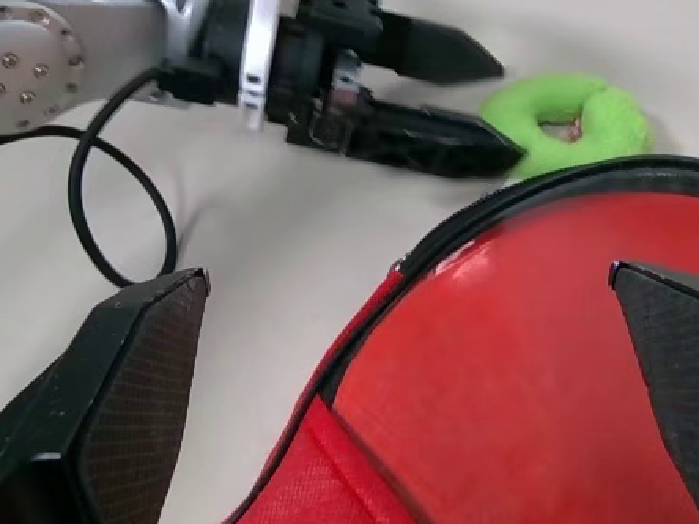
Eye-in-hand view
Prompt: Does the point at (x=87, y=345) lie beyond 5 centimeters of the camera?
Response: yes

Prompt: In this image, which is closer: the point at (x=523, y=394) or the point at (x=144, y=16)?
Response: point at (x=523, y=394)

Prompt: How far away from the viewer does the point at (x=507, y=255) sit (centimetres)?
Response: 21.3

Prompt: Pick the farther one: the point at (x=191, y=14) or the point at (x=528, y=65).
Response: point at (x=528, y=65)

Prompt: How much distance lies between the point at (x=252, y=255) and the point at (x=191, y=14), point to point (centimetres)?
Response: 10.7

